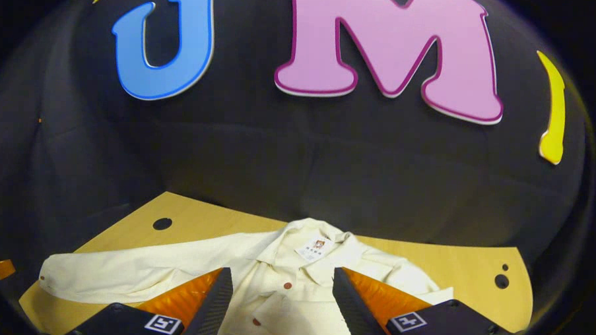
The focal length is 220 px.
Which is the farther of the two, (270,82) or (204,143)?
(204,143)

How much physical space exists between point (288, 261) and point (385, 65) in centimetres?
39.5

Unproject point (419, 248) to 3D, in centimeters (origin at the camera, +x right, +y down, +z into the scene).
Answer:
(28.1, 19.8, 38.7)

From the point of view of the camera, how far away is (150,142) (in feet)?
1.411

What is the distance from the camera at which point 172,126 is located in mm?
389

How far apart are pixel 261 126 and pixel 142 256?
38.4cm

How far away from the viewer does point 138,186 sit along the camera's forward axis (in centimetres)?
51.2

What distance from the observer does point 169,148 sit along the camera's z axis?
17.02 inches

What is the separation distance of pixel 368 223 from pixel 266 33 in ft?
1.434

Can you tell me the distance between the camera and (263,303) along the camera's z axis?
237mm

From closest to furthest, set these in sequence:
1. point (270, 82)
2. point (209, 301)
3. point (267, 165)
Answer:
point (209, 301)
point (270, 82)
point (267, 165)

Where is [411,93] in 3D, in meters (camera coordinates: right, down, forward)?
(0.161, -0.121, 0.250)

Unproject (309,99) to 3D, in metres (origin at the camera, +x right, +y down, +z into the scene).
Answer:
(0.019, -0.113, 0.298)

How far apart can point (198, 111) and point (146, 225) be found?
35.4 cm

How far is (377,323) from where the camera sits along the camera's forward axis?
0.217ft

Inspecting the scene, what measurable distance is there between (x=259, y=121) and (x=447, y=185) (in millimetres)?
353

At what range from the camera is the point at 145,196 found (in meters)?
0.538

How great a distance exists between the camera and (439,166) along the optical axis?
0.972 feet

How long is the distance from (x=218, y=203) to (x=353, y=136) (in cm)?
38.9

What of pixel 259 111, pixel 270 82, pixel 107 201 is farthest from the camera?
pixel 107 201

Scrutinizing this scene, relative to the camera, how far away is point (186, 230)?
1.387 feet

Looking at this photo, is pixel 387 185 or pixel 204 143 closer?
pixel 387 185

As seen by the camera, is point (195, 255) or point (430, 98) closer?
point (430, 98)
